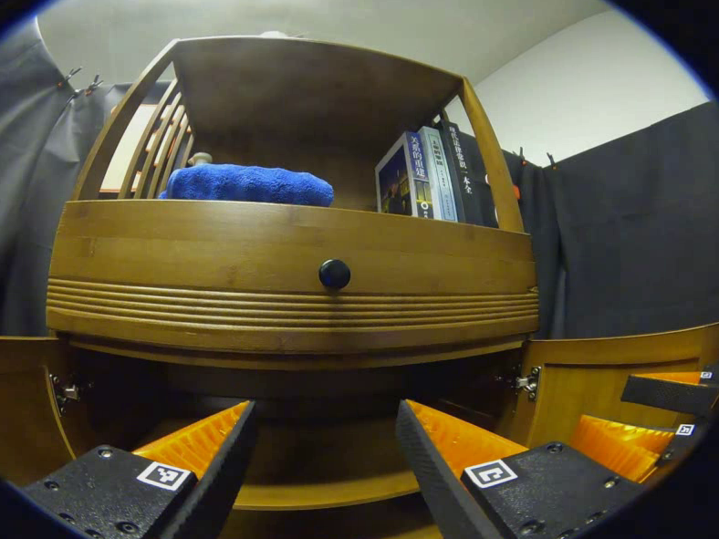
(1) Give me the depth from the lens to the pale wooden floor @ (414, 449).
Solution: This photo doesn't show any pale wooden floor.
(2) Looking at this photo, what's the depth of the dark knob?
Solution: 22.3 cm.
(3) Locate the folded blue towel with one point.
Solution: (251, 184)
